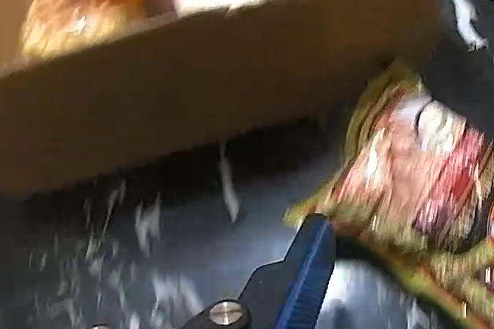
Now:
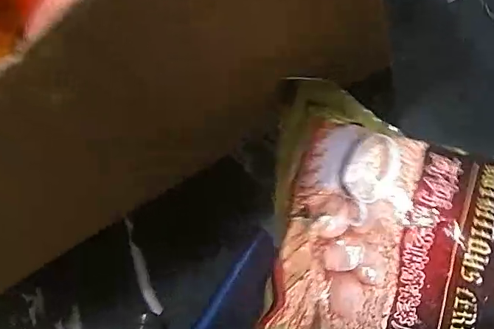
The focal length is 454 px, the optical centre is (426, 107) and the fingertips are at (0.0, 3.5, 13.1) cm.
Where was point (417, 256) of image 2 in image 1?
[449, 177]
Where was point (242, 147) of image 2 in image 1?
[323, 108]
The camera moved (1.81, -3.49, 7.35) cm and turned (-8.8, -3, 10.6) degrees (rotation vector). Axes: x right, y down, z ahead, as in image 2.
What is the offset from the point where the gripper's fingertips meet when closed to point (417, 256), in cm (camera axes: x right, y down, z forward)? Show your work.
Match in image 1: (449, 177)
Lens distortion: small
With the camera's turn undone = (449, 177) rotated by (8.8, 3, -10.6) degrees = (478, 100)
Parallax in y = 100 - 256 = -156 px
Pixels from centre = 100 - 107 = -7 px
Depth = (focal length * move down - pixels from centre * move ahead) / parallax = (454 * (-3.49) - (-7) * 7.35) / (-156) = (-1584.46 - (-51.45)) / (-156) = -1533.01 / (-156) = 9.8 cm
Right of the camera ≈ -0.2 cm
Down from the camera ≈ 3.4 cm
Offset = (right, down, depth) - fingertips = (-0.2, 3.4, 9.8) - (0.0, 3.5, 13.1) = (-0.2, -0.1, -3.3) cm
Between the fingers? maybe
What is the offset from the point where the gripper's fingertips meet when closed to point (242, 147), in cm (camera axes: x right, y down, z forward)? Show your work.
Match in image 1: (323, 108)
Lens distortion: too large to triangulate
Depth ≈ 13.6 cm
Right of the camera ≈ -5.9 cm
Down from the camera ≈ 1.3 cm
Offset = (right, down, depth) - fingertips = (-5.9, 1.3, 13.6) - (0.0, 3.5, 13.1) = (-5.9, -2.2, 0.5) cm
Between the fingers? no
